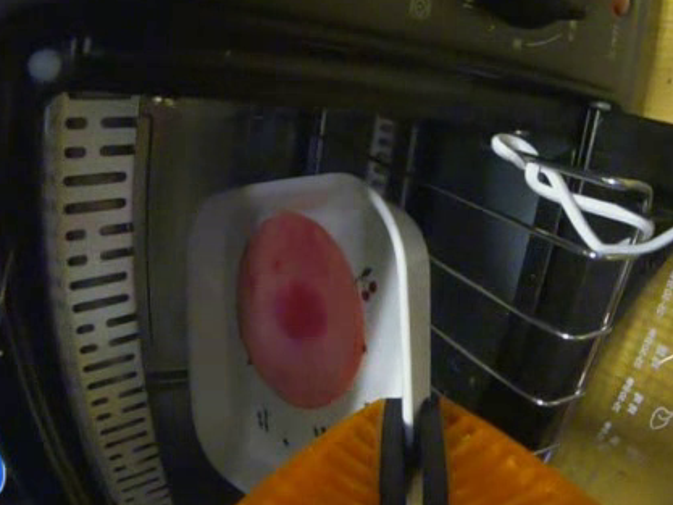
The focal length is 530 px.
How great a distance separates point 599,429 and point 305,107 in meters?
0.179

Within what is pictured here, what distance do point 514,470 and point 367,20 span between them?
0.367 ft

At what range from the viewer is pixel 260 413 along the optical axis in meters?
0.233

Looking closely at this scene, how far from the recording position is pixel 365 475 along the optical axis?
0.110 meters

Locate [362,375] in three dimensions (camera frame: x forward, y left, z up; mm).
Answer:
(176, -8, -48)

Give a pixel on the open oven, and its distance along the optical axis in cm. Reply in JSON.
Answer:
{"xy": [276, 75], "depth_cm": 9.0}

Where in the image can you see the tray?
[300, 236]

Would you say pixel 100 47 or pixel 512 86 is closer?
pixel 100 47

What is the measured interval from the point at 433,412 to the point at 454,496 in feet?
0.128

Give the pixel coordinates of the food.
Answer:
(300, 307)

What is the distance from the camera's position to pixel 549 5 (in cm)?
9.3

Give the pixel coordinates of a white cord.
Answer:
(583,205)

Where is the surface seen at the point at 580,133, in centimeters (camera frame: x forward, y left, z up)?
(13.6, -6.9, 3.8)

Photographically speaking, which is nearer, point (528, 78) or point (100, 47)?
point (100, 47)

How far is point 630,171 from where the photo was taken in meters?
0.124

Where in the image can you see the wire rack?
(517, 268)

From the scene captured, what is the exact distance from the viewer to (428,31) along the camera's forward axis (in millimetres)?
95

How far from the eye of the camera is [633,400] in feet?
0.551

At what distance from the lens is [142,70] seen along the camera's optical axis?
79mm

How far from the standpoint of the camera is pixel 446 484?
0.332ft

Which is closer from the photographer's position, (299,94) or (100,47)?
(100,47)

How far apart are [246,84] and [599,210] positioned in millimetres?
84
